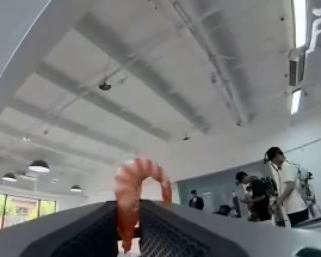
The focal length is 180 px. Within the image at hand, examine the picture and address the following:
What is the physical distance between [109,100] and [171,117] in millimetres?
1995

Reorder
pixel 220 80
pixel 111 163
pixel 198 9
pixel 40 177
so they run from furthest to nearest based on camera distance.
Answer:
pixel 111 163, pixel 40 177, pixel 220 80, pixel 198 9

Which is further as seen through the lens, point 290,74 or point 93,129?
point 93,129

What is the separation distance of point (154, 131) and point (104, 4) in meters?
4.28

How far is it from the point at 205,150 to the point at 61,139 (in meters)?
4.83

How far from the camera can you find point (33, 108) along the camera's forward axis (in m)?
3.83

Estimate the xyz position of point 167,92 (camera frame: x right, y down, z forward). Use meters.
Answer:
(0.177, -0.827, 4.149)

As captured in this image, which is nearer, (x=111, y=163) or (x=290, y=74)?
(x=290, y=74)

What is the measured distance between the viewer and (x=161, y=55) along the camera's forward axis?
312.9cm

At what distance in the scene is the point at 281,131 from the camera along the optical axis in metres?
5.16

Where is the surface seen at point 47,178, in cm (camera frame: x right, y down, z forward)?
(-415.7, 197.1, 581.0)

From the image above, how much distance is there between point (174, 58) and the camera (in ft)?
10.58

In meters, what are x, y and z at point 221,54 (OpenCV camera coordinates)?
(1.123, -1.302, 3.079)

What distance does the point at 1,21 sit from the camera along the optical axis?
1803 mm

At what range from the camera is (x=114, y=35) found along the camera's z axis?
2.59 metres

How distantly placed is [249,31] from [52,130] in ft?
17.71

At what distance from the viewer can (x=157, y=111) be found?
197.35 inches

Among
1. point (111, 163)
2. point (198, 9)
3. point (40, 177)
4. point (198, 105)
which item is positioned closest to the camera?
point (198, 9)

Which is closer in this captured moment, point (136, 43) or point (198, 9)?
point (198, 9)

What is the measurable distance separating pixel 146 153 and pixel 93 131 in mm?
2516

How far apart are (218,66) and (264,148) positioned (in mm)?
3419

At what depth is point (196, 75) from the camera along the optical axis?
3.79 m

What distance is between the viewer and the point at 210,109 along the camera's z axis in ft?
17.02
